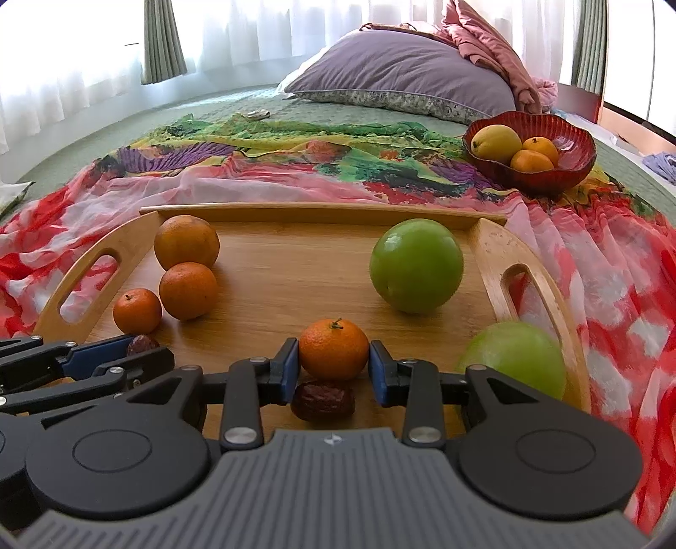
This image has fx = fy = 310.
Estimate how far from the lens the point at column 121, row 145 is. ~71.7 cm
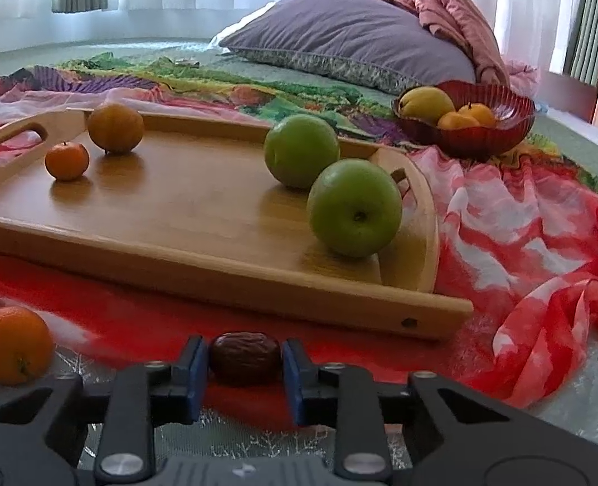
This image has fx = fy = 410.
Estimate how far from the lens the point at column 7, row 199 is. ~25.3 cm
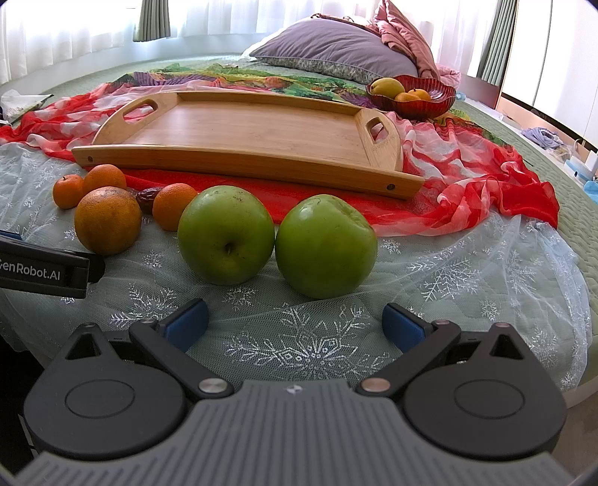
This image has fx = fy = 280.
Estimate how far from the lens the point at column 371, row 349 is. ~13.1 cm
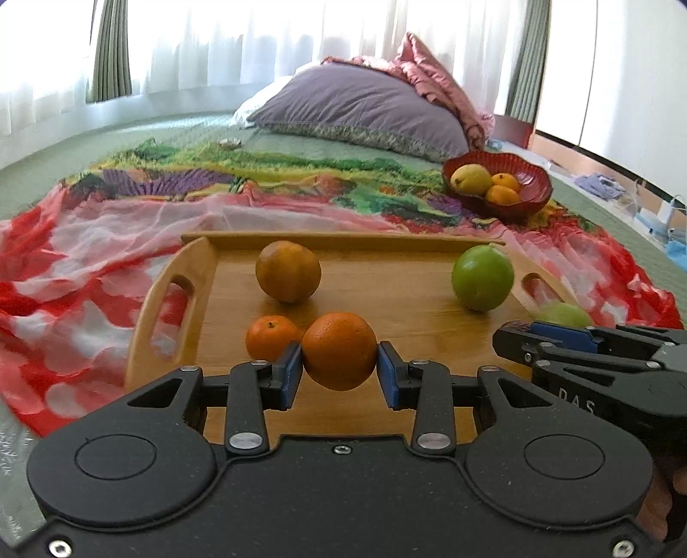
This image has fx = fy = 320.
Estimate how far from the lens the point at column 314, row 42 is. ~123.9 cm
